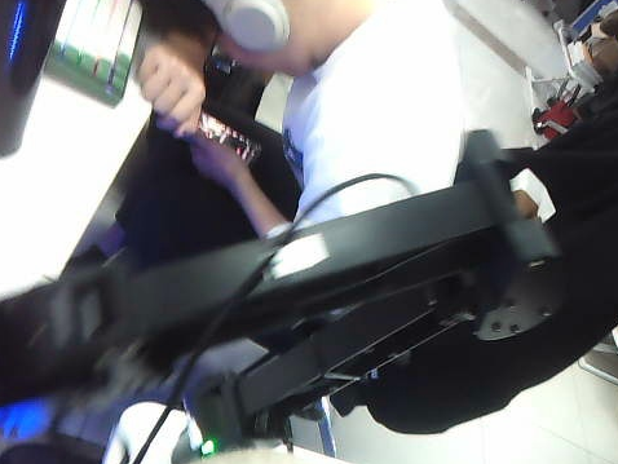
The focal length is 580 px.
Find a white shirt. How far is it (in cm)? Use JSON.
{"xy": [382, 109], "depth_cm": 78.3}
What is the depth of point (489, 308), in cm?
34.2
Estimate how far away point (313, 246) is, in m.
0.314
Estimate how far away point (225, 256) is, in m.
0.309
